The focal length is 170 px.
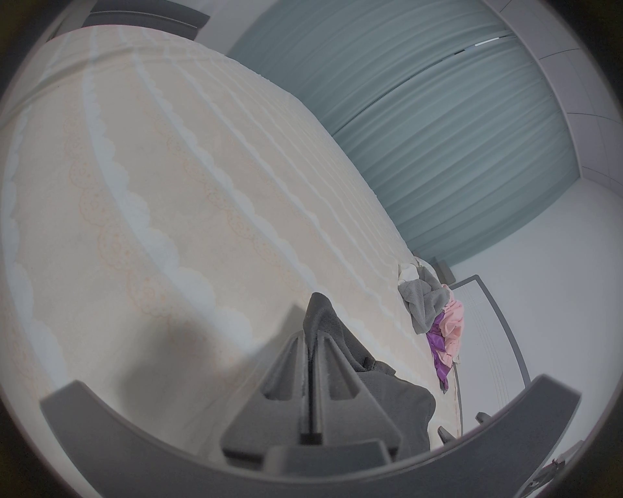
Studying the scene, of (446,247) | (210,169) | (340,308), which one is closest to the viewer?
(210,169)

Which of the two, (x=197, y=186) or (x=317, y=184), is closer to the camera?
(x=197, y=186)

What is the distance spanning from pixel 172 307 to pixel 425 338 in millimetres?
608

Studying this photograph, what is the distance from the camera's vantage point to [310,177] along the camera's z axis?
0.276 meters

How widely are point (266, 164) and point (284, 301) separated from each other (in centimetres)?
16.3

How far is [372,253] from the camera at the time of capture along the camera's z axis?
339mm

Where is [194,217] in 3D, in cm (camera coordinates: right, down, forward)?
(-7.5, -2.0, 9.5)

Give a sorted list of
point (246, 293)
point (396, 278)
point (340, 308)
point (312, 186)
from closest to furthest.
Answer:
point (246, 293)
point (340, 308)
point (312, 186)
point (396, 278)

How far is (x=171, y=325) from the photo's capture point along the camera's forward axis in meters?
0.061

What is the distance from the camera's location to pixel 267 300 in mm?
110

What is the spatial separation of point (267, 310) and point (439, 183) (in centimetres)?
163.6

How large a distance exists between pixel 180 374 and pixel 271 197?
15.9cm

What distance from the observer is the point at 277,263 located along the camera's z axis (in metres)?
0.133

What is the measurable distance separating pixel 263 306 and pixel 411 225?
1637 mm

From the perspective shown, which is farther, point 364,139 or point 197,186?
point 364,139

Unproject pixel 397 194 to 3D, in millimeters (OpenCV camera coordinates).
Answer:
(750, -474, 1325)

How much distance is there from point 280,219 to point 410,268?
1.448 feet

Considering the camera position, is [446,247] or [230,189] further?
[446,247]

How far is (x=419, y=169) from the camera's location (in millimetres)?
1162

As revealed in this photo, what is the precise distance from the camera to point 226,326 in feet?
0.267

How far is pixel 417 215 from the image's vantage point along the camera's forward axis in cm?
134.8

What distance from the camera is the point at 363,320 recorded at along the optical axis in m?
0.190

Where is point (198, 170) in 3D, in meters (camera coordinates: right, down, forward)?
(-0.089, -0.063, 0.110)
